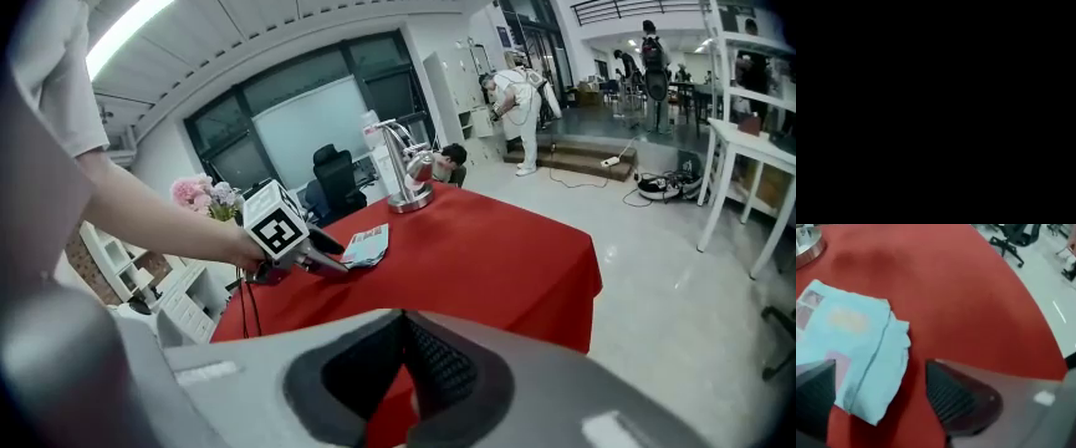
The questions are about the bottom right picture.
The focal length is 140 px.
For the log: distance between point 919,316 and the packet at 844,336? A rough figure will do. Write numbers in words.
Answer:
eighty-five millimetres
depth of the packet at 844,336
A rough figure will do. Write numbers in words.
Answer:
one hundred fifteen millimetres
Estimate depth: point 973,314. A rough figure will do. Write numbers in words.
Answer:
one hundred eighty-one millimetres
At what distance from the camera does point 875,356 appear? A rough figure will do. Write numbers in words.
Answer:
one hundred sixteen millimetres
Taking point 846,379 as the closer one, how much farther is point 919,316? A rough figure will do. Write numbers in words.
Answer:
fifty-six millimetres
